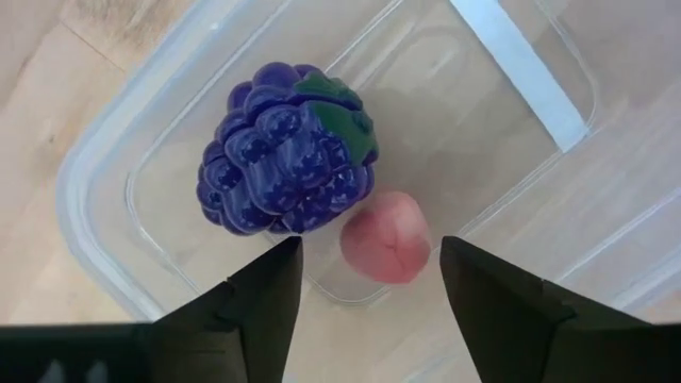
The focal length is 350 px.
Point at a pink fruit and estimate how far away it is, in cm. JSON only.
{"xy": [385, 236], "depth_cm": 11.2}
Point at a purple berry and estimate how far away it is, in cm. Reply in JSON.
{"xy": [284, 149], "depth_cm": 9.0}
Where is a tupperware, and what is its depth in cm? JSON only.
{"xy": [96, 202], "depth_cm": 14.2}
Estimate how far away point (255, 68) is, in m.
0.128
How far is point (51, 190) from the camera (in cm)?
14.2
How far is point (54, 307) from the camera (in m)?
0.153
